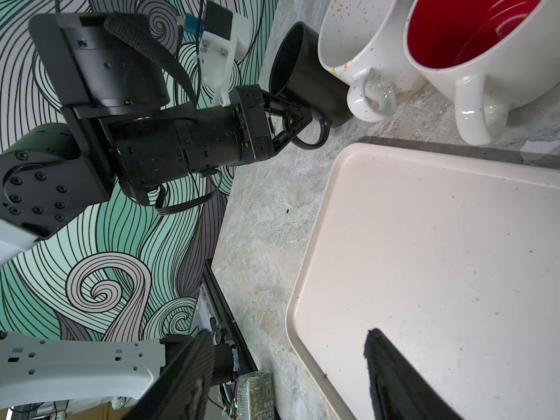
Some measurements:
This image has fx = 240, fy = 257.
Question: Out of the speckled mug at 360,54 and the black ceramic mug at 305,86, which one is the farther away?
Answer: the black ceramic mug

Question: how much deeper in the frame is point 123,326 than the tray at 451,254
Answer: approx. 472 mm

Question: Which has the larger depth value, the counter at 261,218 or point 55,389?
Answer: the counter at 261,218

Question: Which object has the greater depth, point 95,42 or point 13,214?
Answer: point 13,214

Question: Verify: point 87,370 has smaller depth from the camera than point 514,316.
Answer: no

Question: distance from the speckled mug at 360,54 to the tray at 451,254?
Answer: approx. 171 mm

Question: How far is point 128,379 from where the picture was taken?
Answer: approx. 334 mm

